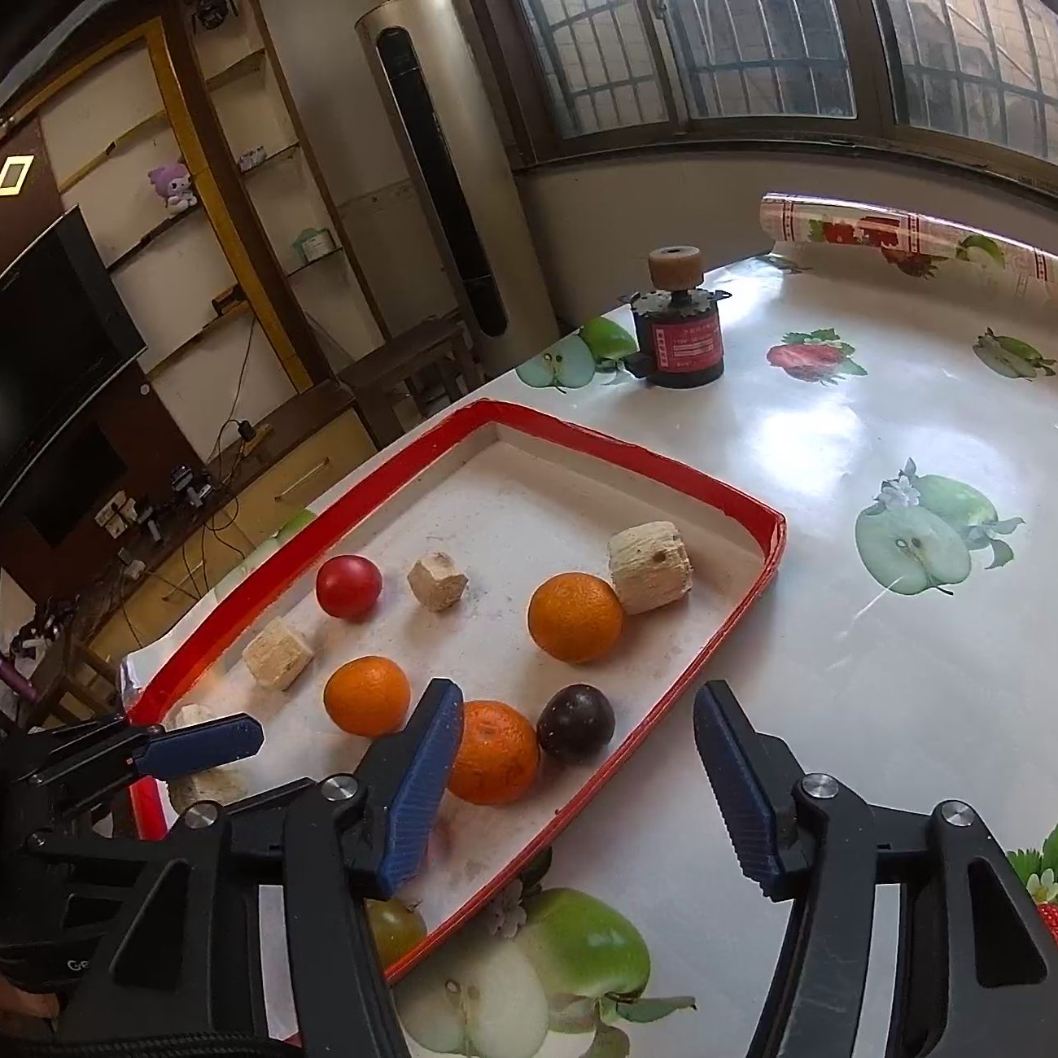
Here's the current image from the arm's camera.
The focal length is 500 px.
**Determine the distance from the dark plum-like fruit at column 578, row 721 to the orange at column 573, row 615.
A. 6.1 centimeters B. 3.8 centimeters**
B. 3.8 centimeters

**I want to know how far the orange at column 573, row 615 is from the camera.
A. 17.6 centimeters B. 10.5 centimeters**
A. 17.6 centimeters

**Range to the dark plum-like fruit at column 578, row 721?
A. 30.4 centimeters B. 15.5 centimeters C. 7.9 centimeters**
B. 15.5 centimeters

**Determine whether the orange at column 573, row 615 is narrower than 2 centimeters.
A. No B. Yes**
A. No

